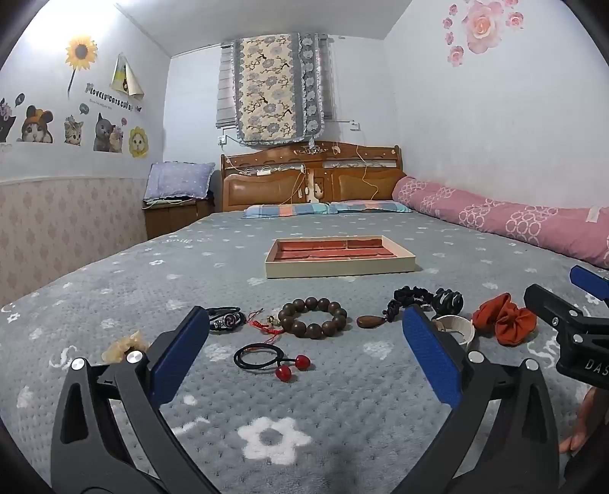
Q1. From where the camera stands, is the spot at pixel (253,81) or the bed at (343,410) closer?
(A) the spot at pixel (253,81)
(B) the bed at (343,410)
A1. (B)

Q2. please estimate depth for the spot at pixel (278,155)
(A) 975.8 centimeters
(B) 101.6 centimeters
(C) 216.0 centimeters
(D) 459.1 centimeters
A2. (C)

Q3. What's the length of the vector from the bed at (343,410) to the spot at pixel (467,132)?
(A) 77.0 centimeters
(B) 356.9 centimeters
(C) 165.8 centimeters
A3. (C)

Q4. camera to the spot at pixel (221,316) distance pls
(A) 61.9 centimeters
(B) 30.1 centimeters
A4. (B)

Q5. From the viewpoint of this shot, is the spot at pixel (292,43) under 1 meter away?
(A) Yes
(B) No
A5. (B)

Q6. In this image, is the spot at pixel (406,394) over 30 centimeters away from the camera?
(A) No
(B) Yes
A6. (A)

